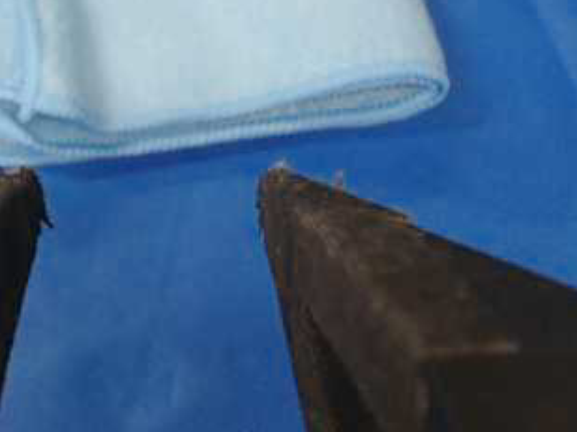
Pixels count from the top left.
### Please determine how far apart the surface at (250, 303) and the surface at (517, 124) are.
102 mm

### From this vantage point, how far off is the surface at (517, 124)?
373 mm

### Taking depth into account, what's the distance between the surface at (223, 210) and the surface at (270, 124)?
30 mm

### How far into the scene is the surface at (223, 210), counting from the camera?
350 mm

